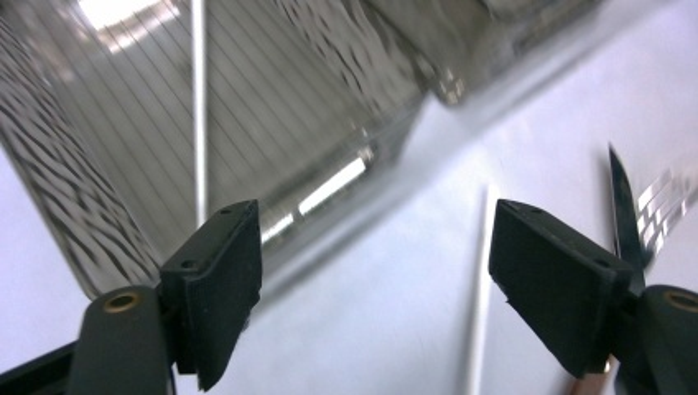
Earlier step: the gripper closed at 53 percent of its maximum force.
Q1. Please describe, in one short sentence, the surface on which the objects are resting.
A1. The objects are resting on a plain, pale white surface.

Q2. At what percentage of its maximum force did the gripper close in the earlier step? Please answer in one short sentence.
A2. The gripper closed at 53 percent of its maximum force.

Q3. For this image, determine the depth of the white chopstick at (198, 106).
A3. approximately 22.1 centimeters

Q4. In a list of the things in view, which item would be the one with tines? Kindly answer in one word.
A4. Fork

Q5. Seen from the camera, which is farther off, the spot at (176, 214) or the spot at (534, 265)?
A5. the spot at (176, 214)

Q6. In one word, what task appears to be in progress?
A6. Sorting

